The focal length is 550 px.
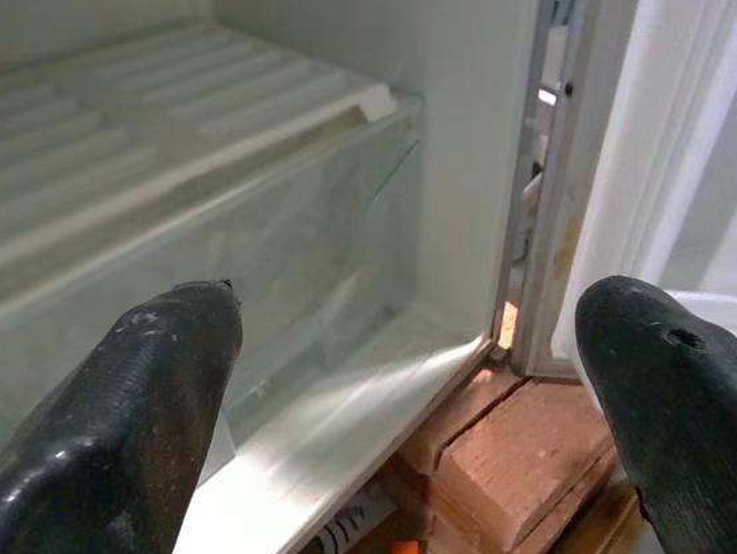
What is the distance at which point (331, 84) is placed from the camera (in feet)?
1.248

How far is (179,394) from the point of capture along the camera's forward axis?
7.4 cm

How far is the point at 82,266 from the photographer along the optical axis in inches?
10.66

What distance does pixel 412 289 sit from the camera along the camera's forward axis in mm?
549

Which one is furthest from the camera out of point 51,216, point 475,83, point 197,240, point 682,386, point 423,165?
point 423,165

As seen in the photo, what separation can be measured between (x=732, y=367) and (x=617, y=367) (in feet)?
0.070

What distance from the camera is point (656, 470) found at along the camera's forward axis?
0.255 feet

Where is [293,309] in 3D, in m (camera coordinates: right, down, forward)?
(-0.059, 0.026, 0.430)

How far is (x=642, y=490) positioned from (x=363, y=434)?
395 mm

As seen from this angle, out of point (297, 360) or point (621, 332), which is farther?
point (297, 360)

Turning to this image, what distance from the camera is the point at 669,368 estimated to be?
7.2 cm

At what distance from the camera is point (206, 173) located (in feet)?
1.008

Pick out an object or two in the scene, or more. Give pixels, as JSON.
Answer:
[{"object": "glass crisper drawer", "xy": [201, 240]}]

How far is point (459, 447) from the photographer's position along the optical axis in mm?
505

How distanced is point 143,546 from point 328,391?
1.412ft

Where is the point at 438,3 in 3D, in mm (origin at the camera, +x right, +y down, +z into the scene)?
(48, -187, 366)

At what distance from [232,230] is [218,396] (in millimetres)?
255

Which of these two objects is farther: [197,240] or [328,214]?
[328,214]
